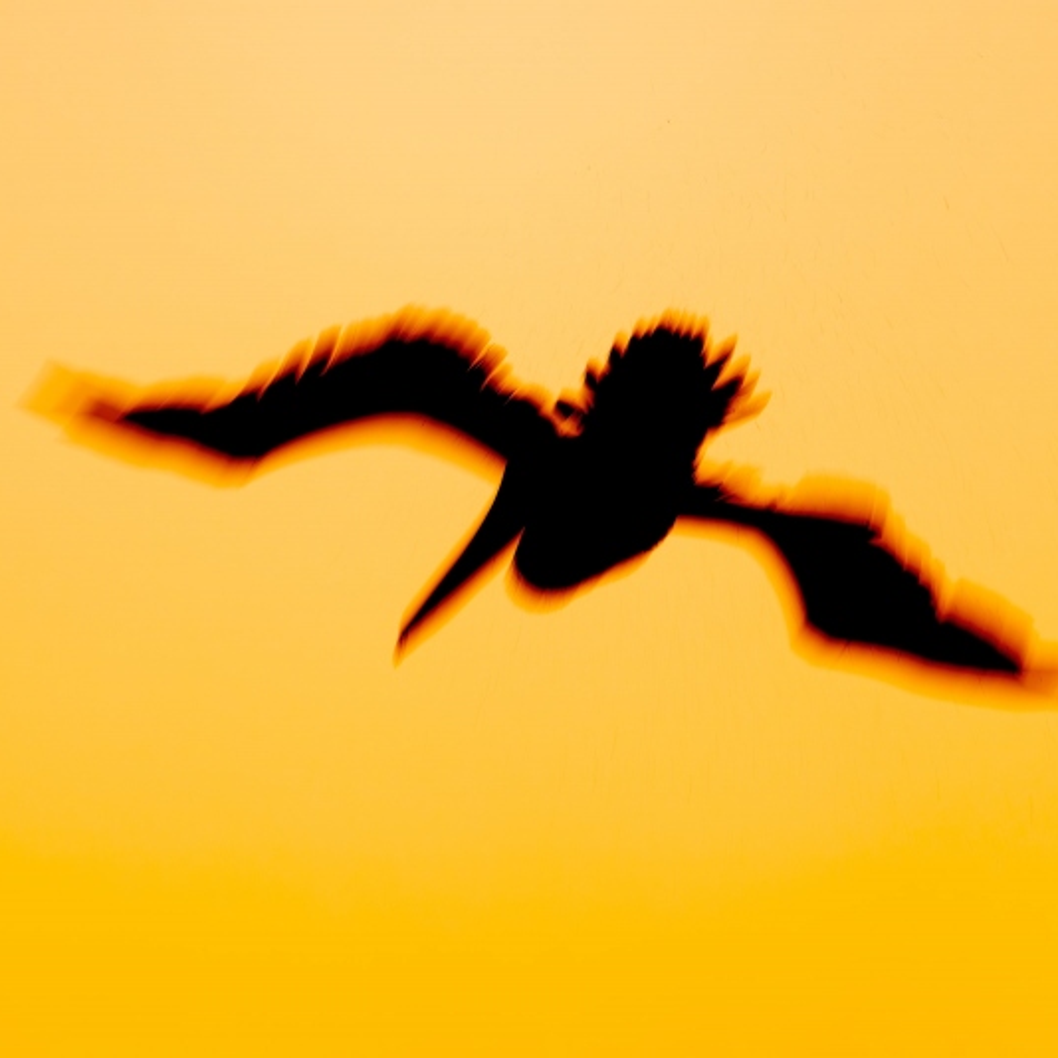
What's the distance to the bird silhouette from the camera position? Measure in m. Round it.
around 2.7 meters
